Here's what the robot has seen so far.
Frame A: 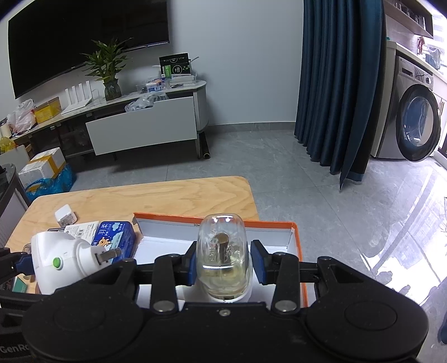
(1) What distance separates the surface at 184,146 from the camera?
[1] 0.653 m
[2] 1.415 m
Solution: 2
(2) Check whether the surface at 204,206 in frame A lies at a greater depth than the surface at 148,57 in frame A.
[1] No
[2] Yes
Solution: 1
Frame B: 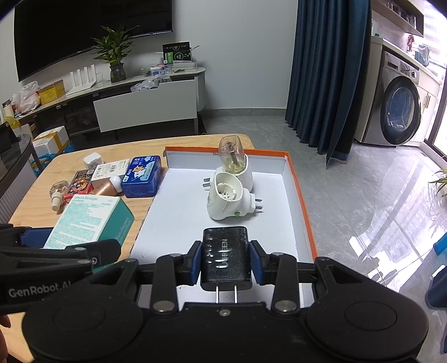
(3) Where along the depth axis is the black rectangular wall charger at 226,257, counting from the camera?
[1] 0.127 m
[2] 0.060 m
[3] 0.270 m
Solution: 1
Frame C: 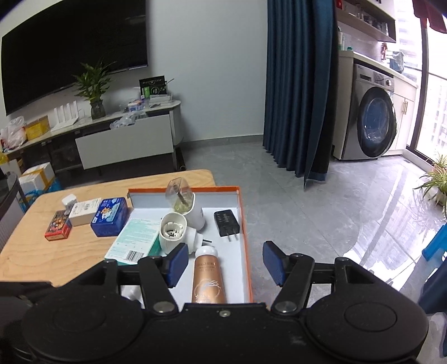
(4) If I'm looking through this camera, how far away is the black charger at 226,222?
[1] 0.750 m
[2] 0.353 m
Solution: 2
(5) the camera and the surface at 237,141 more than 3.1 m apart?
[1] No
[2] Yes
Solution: 1
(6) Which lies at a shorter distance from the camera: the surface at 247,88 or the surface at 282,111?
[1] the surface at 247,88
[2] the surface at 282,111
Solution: 2
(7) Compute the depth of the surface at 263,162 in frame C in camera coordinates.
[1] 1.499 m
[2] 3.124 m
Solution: 1
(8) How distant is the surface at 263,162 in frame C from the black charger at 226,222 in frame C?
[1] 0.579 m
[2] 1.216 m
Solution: 2
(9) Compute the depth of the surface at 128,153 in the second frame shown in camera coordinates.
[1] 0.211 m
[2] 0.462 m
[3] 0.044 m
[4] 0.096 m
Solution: 2
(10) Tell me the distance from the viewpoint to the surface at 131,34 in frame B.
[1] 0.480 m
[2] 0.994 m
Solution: 2
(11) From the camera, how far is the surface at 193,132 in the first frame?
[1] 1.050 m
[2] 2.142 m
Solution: 1
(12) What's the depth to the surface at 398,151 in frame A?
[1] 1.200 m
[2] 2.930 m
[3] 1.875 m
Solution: 1
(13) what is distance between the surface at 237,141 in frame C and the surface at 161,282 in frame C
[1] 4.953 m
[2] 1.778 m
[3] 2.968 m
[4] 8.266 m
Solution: 2
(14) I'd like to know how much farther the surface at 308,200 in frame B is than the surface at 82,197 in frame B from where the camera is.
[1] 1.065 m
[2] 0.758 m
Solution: 2
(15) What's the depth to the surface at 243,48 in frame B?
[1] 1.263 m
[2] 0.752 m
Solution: 1
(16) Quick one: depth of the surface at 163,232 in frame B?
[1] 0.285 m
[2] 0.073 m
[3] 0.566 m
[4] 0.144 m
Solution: 1
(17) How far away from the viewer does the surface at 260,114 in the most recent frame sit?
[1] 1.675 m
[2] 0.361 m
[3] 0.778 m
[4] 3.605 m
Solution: 1
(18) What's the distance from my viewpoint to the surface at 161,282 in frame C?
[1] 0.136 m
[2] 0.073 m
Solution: 2
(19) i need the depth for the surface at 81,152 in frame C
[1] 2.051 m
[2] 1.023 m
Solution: 2
